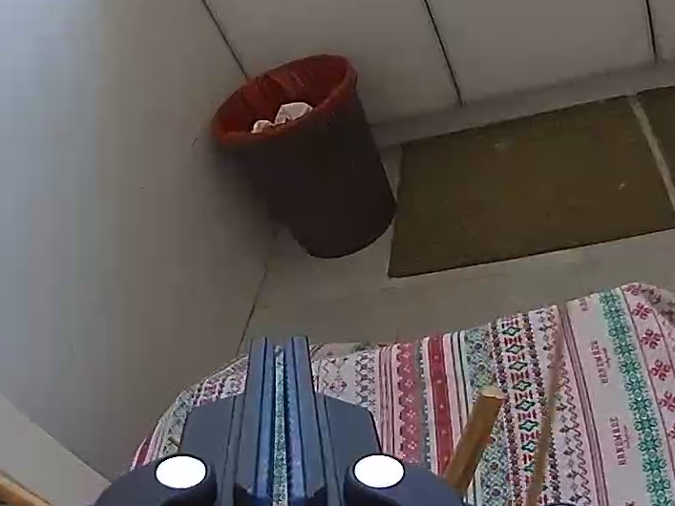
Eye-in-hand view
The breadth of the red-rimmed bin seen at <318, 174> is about 8.9 in.
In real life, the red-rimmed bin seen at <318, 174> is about 14.6 in long.
